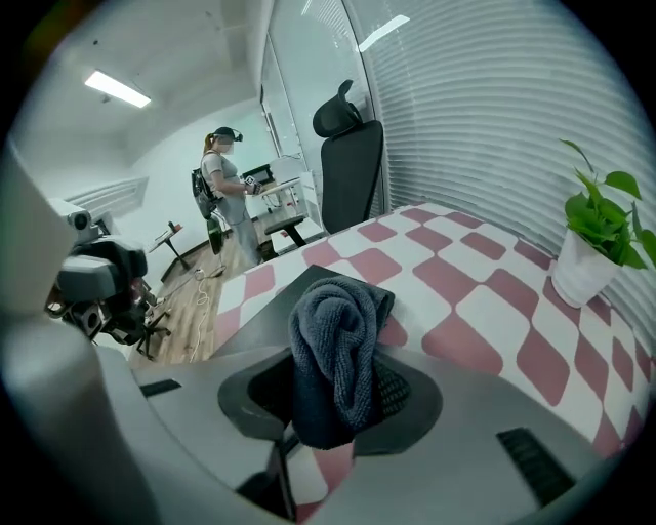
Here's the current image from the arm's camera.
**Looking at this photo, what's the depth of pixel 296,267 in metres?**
0.29 m

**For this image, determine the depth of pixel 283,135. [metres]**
1.65 m

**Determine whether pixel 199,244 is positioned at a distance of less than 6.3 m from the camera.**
Yes

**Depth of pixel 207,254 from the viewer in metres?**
2.59 m

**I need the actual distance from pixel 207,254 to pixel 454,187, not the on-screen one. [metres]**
3.56 m

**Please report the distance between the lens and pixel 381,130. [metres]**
0.34 m

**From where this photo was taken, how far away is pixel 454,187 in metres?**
0.34 m

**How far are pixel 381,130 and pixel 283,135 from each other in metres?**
1.98 m

